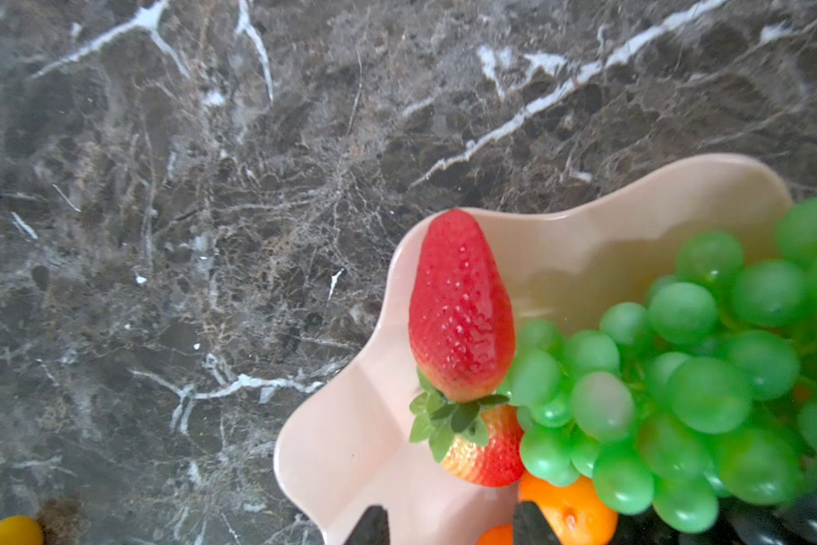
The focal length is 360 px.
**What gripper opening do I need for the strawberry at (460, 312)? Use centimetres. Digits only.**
3.3

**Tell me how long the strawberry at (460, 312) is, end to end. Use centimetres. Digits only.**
5.5

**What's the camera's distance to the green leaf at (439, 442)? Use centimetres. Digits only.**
14.2

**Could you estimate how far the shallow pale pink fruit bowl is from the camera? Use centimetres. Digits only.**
14.1

